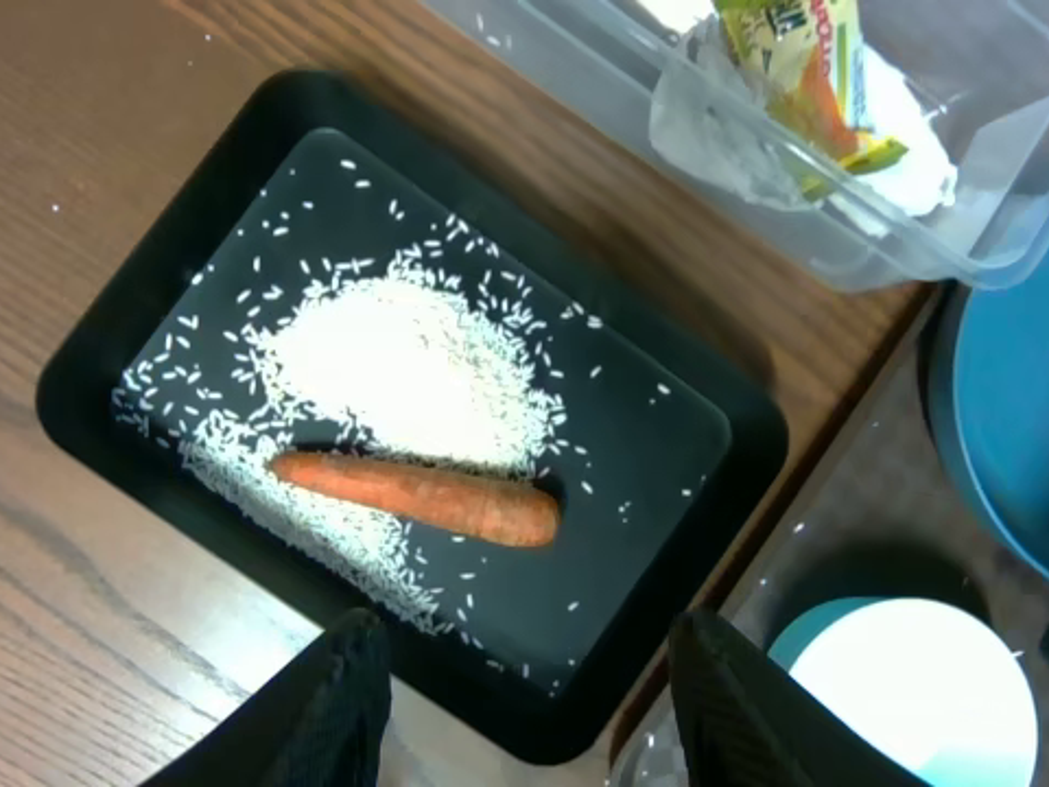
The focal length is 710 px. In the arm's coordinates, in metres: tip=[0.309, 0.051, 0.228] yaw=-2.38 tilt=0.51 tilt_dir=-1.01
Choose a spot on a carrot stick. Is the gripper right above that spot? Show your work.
Carrot stick: pixel (501, 512)
Where the gripper would land: (465, 491)
Error right in the picture ≈ 0.015 m
Error up in the picture ≈ -0.009 m
Picture right, in the arm's axes = (cos(yaw), sin(yaw)) = (cos(-2.38), sin(-2.38)) = (-0.724, -0.690)
Picture up, in the arm's axes = (-sin(yaw), cos(yaw)) = (0.690, -0.724)
Move = error right * picture right + error up * picture up = 0.015 * (-0.724, -0.690) + (-0.009) * (0.690, -0.724) = (-0.017, -0.004) m
Goal = tip + move = (0.309, 0.051) + (-0.017, -0.004) = (0.292, 0.047) m
Distance to move = sqrt((-0.017)^2 + (-0.004)^2) = 0.017 m
Lined up (within 0.02 m)? 0.017 < 0.02, so yes
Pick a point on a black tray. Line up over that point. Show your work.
Black tray: pixel (632, 556)
Where the gripper would land: (465, 491)
Error right in the picture ≈ 0.079 m
Error up in the picture ≈ -0.033 m
Picture right, in the arm's axes = (cos(yaw), sin(yaw)) = (cos(-2.38), sin(-2.38)) = (-0.724, -0.690)
Picture up, in the arm's axes = (-sin(yaw), cos(yaw)) = (0.690, -0.724)
Move = error right * picture right + error up * picture up = 0.079 * (-0.724, -0.690) + (-0.033) * (0.690, -0.724) = (-0.080, -0.031) m
Goal = tip + move = (0.309, 0.051) + (-0.080, -0.031) = (0.229, 0.020) m
Distance to move = sqrt((-0.080)^2 + (-0.031)^2) = 0.086 m
Lined up to begin with (within 0.02 m)? 0.086 >= 0.02, so no
